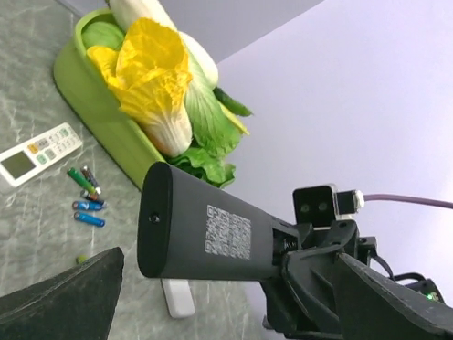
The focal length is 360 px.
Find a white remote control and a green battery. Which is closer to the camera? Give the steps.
White remote control: pixel (12, 168), depth ≈ 36.2 cm
Green battery: pixel (73, 173), depth ≈ 46.2 cm
Compare the depths: 36.2 < 46.2
Answer: white remote control
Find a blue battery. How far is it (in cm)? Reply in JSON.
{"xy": [81, 217], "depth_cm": 44.4}
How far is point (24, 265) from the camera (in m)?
0.351
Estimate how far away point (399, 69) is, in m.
0.784
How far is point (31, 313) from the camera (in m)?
0.085
